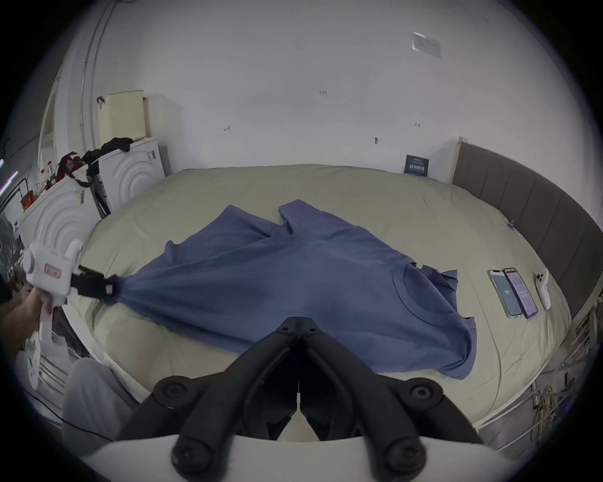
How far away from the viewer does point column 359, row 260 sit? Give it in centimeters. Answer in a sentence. In camera coordinates, point column 359, row 260 has a depth of 30.7 cm.
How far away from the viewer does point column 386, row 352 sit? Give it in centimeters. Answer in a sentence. Measured from the camera, point column 386, row 352 is 17.7 cm away.
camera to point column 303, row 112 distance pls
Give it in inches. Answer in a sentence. In this image, the depth of point column 303, row 112 is roughly 34.7 in.
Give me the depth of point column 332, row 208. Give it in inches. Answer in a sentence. The distance from the camera to point column 332, row 208 is 19.5 in.
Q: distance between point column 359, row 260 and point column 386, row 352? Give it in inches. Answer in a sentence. Going straight from point column 359, row 260 to point column 386, row 352 covers 6.5 in.
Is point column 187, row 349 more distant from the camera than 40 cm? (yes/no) No
